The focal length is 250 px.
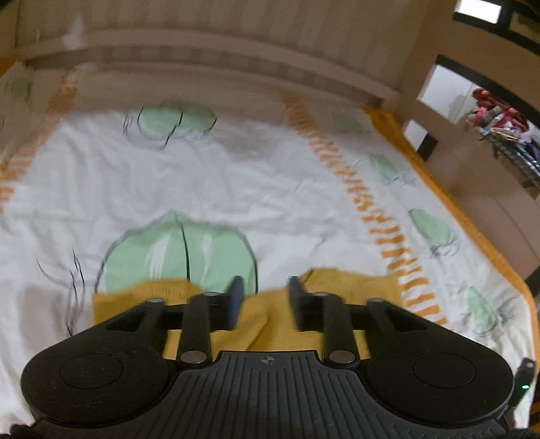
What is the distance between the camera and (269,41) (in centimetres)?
78.8

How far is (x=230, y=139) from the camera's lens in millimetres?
587

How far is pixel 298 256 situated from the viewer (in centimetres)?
38.6

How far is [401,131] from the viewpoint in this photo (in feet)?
3.054

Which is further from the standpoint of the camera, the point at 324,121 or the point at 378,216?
the point at 324,121

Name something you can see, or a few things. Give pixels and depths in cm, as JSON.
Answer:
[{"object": "small mustard-yellow garment", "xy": [354, 287], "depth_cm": 37.0}]

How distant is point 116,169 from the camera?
421 mm

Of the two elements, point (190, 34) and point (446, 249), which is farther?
point (190, 34)

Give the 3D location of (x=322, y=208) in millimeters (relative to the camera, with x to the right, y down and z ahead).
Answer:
(109, -35, 486)

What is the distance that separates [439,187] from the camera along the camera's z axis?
721mm

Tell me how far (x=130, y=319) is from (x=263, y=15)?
40.91 inches

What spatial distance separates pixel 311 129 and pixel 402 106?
62.7 cm

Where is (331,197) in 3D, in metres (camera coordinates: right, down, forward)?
(0.136, -0.061, 0.518)

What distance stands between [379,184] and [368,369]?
666 millimetres

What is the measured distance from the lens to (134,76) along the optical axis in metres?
0.652

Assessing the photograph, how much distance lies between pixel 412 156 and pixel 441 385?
1.008m

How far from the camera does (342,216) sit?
48.5cm

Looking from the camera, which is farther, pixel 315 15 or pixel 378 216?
pixel 315 15
